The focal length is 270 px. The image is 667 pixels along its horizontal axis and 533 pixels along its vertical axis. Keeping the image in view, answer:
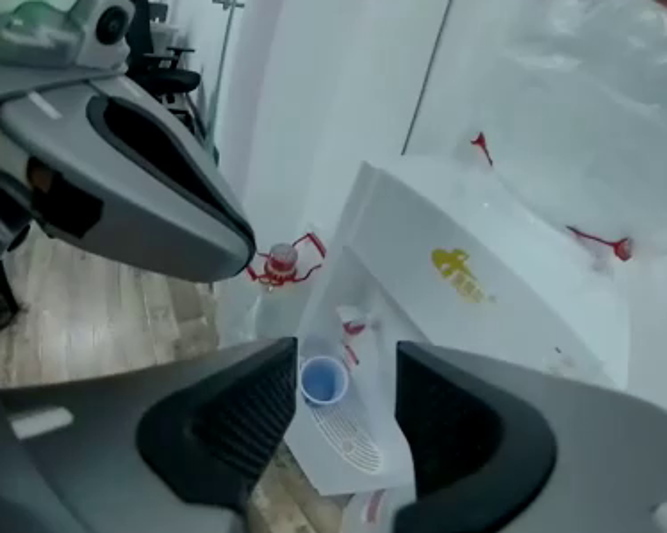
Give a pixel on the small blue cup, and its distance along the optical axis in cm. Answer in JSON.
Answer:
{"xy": [321, 382], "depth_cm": 44.3}

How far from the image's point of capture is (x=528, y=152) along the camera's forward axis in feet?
0.62

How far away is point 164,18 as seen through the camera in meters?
2.10

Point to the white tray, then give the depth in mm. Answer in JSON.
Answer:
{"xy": [359, 439], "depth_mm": 419}

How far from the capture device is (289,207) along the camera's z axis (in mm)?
839

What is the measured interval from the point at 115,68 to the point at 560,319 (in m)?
0.29

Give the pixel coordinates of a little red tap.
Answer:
[352, 336]

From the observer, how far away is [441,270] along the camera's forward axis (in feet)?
0.69

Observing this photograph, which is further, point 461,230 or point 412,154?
point 412,154

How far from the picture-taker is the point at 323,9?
430mm

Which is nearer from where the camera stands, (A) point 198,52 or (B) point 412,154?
(B) point 412,154

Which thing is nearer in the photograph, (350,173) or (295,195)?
(350,173)

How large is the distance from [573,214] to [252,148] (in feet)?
2.19

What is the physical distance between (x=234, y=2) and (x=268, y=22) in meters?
0.59

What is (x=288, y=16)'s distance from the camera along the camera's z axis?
41.7cm

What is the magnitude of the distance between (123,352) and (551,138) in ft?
3.70

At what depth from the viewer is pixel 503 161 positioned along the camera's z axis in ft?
0.74

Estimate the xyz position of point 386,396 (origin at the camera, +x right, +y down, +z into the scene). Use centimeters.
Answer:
(7.1, 18.3, 36.4)

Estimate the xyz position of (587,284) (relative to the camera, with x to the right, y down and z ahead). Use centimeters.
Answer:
(20.9, 2.4, 17.4)

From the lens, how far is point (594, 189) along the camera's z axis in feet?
0.51
